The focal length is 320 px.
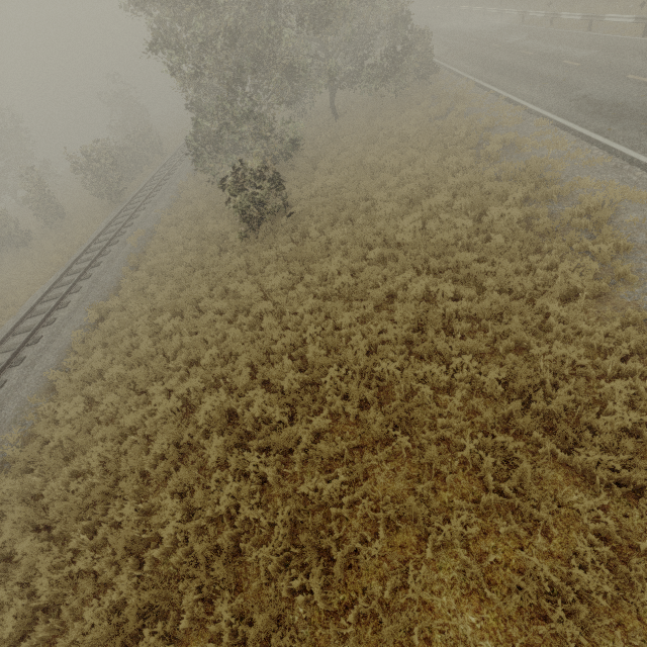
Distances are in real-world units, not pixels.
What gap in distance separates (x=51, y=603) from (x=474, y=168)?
54.7 ft

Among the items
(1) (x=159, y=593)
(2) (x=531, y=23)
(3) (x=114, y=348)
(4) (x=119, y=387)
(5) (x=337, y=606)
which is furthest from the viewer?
(2) (x=531, y=23)

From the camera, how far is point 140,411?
8695 millimetres

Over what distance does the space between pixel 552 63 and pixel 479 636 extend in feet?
82.4

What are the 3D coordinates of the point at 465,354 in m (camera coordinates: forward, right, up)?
(7.24, 3.18, -0.69)

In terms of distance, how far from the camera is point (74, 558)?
669 centimetres

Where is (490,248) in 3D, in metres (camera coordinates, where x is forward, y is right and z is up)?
(8.85, 4.58, 2.06)

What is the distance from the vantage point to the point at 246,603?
209 inches

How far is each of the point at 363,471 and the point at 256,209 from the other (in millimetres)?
11702

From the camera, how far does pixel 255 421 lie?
748 centimetres

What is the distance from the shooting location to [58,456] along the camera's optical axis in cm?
820

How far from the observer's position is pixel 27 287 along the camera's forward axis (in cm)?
1698

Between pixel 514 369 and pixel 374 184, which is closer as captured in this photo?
pixel 514 369

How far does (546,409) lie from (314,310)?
19.9 ft

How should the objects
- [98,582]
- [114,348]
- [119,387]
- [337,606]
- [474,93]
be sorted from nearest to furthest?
[337,606]
[98,582]
[119,387]
[114,348]
[474,93]

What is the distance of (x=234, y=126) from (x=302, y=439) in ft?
52.0

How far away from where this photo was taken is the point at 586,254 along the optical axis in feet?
26.6

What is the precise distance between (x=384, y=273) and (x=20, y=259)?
81.2 ft

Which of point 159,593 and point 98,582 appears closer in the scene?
point 159,593

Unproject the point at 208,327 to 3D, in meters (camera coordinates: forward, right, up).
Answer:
(10.56, -3.75, -0.12)

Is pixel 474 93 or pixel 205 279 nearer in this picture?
pixel 205 279
